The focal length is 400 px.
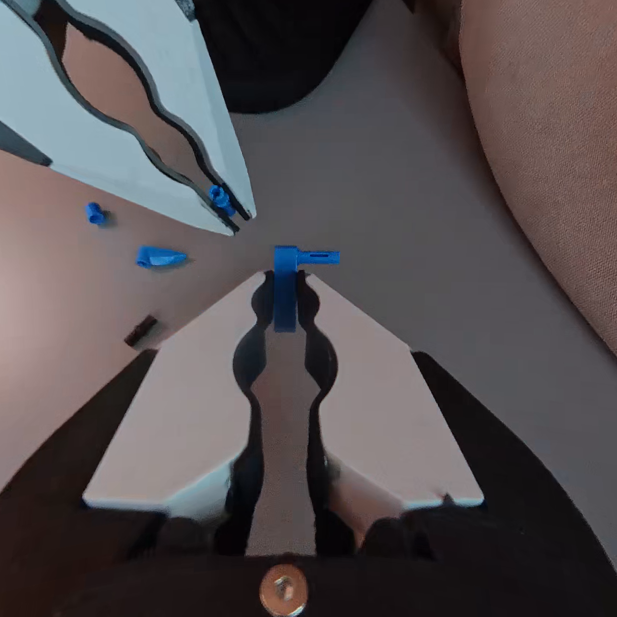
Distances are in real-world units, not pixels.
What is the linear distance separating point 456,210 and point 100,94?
0.217 metres

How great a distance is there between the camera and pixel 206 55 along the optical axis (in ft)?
0.413

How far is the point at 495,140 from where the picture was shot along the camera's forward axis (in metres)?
0.199

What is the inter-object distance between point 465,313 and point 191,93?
138 millimetres

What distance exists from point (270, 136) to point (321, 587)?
0.218 m

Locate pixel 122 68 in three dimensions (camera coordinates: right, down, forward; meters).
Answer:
(-0.116, -0.150, 0.248)

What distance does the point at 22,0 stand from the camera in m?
0.120

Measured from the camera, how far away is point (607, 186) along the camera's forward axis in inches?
6.37

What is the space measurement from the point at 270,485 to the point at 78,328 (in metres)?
0.111

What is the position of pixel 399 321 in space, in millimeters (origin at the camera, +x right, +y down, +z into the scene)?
(40, 6, 180)

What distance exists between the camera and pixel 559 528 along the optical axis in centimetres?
6.3

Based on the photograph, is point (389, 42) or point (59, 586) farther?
point (389, 42)

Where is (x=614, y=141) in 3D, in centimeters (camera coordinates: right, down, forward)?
(11.2, -6.1, 15.6)

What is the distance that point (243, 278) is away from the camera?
189mm

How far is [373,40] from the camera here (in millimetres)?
255

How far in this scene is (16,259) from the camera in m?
0.193

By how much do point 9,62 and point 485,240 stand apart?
19.0 centimetres

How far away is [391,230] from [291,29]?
132 millimetres

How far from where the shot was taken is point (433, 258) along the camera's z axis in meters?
0.193
